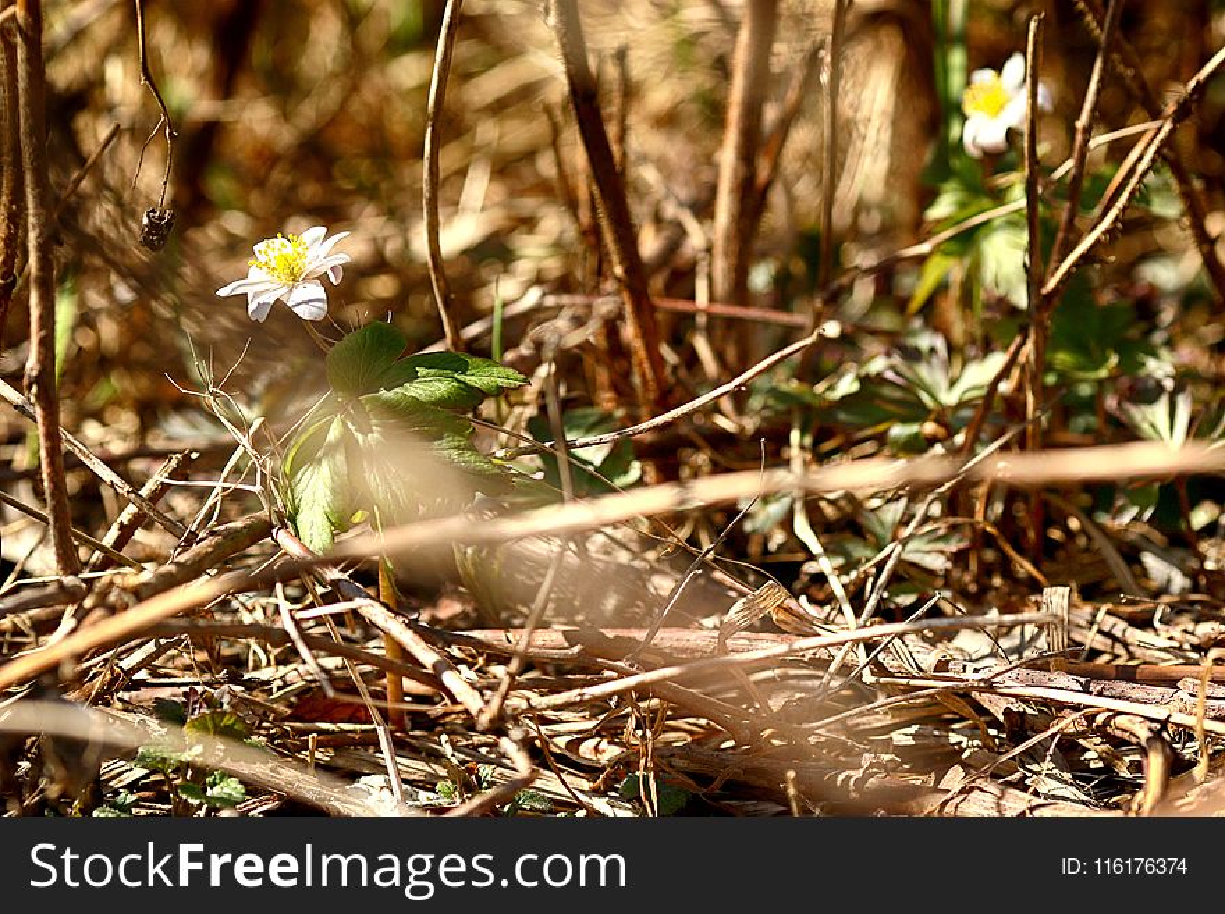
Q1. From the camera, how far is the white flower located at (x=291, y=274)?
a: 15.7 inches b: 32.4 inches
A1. a: 15.7 inches

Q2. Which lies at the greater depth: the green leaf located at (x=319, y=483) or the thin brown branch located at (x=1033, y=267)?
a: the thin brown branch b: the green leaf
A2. a: the thin brown branch

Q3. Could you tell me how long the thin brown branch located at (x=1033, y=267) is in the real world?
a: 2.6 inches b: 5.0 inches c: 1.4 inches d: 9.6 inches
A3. b: 5.0 inches

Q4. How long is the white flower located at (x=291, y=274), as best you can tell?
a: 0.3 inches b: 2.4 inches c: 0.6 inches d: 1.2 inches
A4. d: 1.2 inches

